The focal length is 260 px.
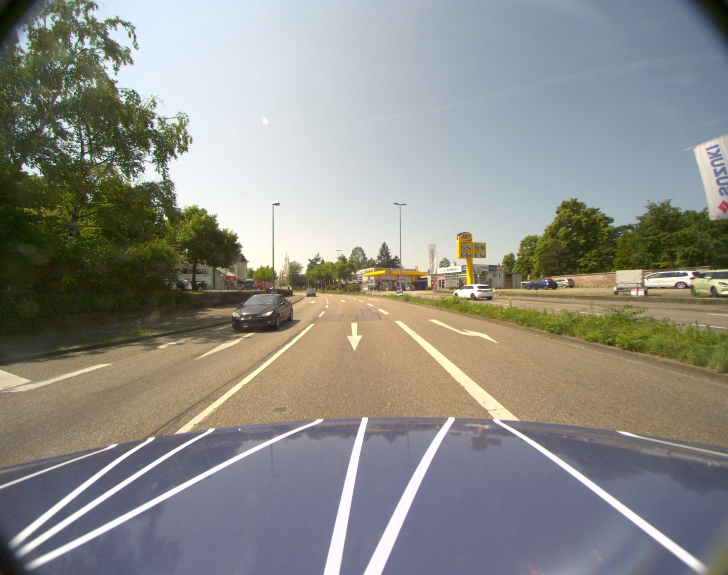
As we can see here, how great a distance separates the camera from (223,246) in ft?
80.5

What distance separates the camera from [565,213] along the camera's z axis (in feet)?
174

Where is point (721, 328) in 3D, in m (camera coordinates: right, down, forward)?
(11.26, 1.21, 8.08)

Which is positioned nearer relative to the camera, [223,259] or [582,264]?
[223,259]

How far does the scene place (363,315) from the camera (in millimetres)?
14637

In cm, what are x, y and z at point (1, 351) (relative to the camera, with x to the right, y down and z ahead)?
(-1037, 174, 727)

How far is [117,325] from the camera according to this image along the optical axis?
1180 centimetres

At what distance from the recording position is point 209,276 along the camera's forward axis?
1662 inches

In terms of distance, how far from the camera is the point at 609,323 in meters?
6.75

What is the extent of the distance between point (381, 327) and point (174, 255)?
45.7 ft

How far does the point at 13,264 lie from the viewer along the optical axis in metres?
8.54

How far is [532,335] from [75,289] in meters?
17.5

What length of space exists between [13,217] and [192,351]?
7.42 metres

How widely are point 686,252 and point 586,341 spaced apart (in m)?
39.9

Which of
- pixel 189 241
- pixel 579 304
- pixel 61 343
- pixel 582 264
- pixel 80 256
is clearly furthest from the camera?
pixel 582 264

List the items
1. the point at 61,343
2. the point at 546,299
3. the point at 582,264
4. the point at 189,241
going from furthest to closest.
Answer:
the point at 582,264, the point at 546,299, the point at 189,241, the point at 61,343

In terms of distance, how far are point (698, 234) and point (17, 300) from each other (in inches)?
2061

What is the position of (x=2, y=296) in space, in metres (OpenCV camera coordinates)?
(-12.21, 0.21, 8.60)

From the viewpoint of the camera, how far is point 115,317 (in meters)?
12.4

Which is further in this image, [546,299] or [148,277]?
[546,299]

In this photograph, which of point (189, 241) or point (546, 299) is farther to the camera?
point (546, 299)

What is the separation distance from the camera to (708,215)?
12.0m

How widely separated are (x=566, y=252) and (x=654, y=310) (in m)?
44.2
